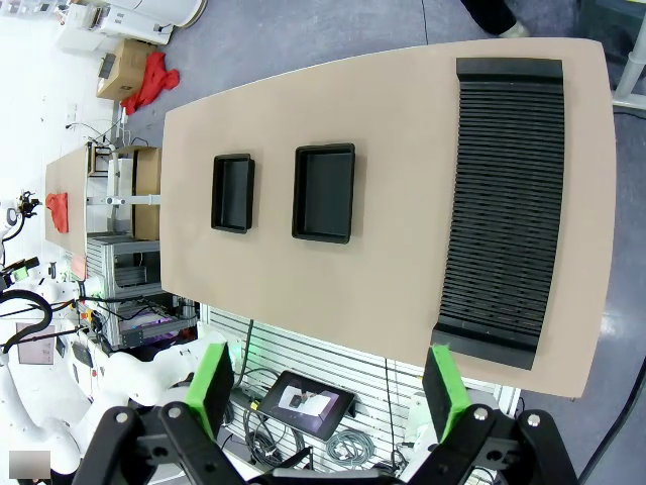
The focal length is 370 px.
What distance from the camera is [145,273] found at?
252.9 centimetres

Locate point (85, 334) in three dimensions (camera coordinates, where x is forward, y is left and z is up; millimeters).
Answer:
(2031, 1595, -551)

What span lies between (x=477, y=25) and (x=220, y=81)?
1654 millimetres

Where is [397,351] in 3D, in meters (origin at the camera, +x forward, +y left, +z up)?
(0.668, -0.144, -0.188)

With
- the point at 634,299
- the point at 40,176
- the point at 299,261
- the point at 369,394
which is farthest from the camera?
the point at 40,176

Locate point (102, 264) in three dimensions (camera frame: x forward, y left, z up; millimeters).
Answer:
(1810, 1258, -64)

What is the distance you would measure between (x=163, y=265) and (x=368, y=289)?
29.86 inches

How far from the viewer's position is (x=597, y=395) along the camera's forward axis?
1.106 meters

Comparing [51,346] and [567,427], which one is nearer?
[567,427]

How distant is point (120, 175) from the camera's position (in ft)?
7.530

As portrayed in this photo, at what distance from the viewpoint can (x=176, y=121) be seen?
1037 millimetres

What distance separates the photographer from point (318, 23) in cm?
169.2

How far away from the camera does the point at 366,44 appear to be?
5.092 ft

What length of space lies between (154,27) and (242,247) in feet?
8.860

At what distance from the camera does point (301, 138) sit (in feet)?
2.492

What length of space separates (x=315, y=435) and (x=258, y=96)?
848mm

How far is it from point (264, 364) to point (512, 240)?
0.824 meters

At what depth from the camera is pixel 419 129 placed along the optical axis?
60.6 centimetres

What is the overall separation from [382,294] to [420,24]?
4.484 feet

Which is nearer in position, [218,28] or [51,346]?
[218,28]

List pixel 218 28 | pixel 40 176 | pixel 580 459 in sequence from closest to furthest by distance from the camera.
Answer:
1. pixel 580 459
2. pixel 218 28
3. pixel 40 176

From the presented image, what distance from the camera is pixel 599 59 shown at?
0.399 m

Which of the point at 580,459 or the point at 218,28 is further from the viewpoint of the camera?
the point at 218,28
